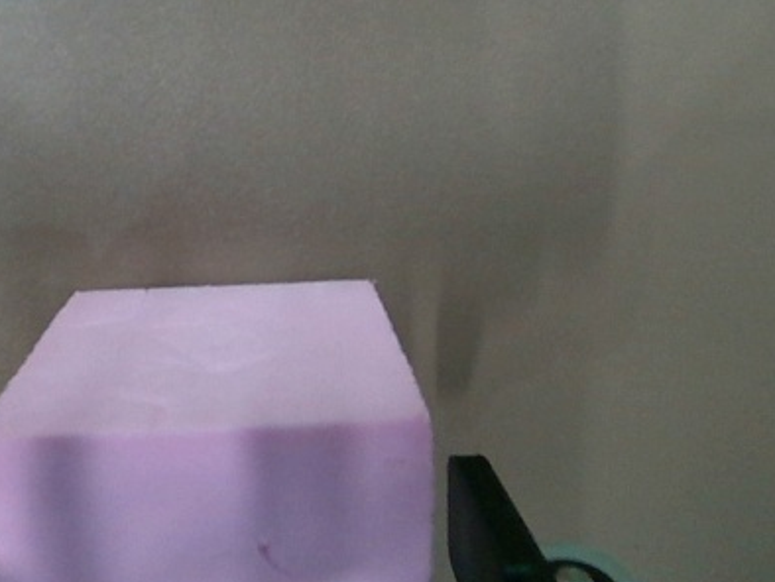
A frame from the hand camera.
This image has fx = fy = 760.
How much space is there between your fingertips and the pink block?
2.4 inches
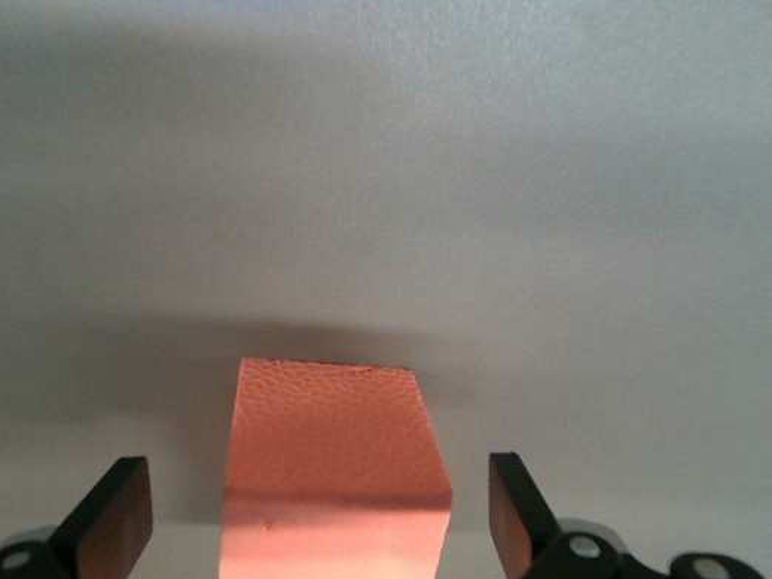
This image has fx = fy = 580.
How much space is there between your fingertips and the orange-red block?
0.8 inches
